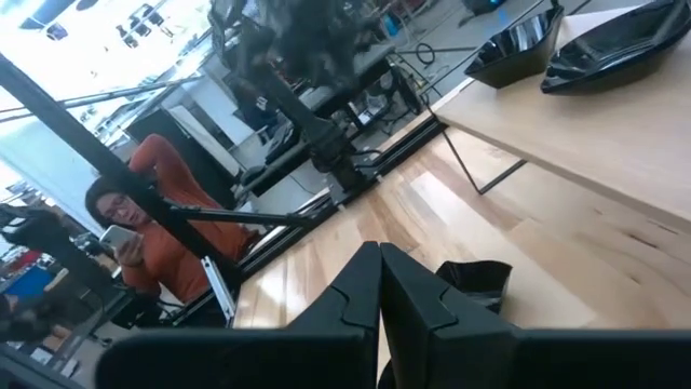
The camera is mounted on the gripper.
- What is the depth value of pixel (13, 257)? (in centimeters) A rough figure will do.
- 273 cm
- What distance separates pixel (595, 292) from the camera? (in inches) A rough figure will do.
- 12 in
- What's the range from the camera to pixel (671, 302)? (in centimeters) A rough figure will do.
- 27 cm
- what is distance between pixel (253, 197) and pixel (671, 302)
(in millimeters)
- 1208 mm
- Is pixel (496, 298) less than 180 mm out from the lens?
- nope
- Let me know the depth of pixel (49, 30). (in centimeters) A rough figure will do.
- 348 cm
